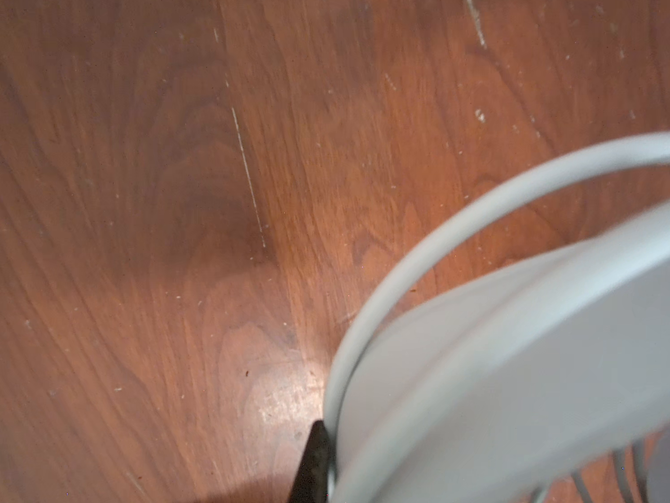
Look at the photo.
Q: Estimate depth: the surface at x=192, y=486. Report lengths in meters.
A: approx. 0.151 m
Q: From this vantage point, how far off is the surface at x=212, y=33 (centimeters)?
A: approx. 11.5 cm
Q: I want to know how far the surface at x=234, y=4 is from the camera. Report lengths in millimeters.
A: approx. 114 mm
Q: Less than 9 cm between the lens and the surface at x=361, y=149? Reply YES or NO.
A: NO
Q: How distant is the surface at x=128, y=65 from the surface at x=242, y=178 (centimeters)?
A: approx. 5.3 cm
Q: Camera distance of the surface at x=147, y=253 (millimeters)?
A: approx. 127 mm
